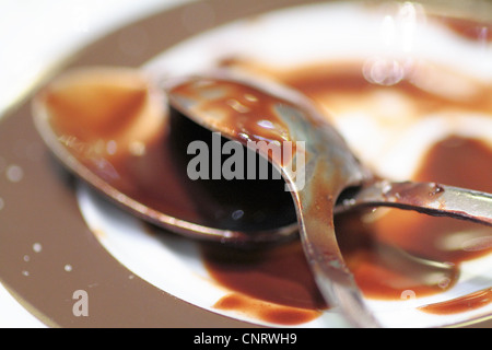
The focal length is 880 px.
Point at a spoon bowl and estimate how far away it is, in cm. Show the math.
Pixel: (153, 159)
Opposite edges: (44, 89), (287, 240)
Size in the image = √((287 − 44)² + (240 − 89)²) = 286 px
True size ≈ 4.3 cm
Depth = focal length × true size ÷ size in the image = 880 × 4.3 ÷ 286 = 13.2 cm
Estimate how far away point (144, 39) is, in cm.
15.8
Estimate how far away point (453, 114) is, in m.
0.147
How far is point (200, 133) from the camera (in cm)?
12.5
